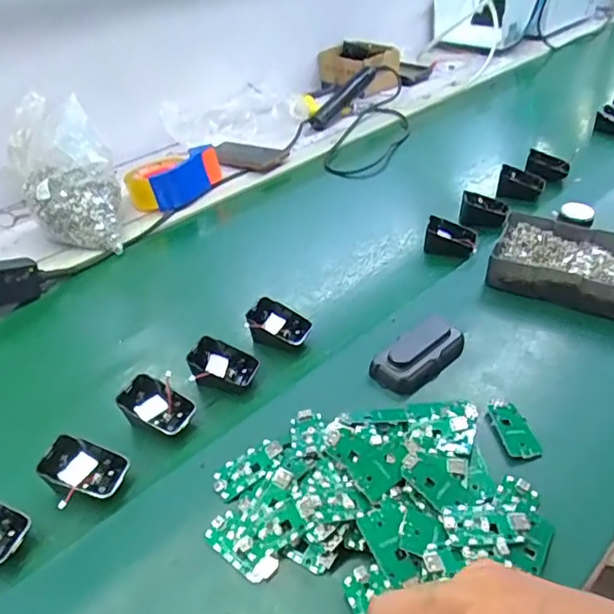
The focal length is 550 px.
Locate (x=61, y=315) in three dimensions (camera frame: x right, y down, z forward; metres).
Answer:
(-0.342, 0.011, 0.770)

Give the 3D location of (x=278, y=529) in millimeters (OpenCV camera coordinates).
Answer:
(-22, 173, 430)

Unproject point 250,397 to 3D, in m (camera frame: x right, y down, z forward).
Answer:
(-0.059, 0.094, 0.574)

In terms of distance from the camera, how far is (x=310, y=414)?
20.40 inches

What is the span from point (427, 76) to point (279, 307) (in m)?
0.99

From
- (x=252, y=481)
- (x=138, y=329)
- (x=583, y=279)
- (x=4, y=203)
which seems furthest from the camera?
(x=4, y=203)

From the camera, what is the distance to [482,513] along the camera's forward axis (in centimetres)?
42.9

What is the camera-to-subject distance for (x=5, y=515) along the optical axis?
45.8cm

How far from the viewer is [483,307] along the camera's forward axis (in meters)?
0.65

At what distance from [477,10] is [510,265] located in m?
1.04

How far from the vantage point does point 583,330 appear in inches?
24.34

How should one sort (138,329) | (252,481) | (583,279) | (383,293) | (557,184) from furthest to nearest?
(557,184), (138,329), (383,293), (583,279), (252,481)

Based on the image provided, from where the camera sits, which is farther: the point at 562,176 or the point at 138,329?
the point at 562,176

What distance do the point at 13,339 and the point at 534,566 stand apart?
65.3 cm

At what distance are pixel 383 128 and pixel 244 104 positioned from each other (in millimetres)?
302

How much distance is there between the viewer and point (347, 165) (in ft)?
3.38

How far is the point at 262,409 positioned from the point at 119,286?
14.21 inches

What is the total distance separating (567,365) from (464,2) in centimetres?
115.4

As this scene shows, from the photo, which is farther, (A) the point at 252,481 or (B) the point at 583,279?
(B) the point at 583,279

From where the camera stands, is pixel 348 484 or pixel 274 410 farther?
pixel 274 410

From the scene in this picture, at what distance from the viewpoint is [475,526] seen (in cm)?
42.0

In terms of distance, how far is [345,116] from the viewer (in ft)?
3.92

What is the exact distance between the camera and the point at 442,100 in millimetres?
1429
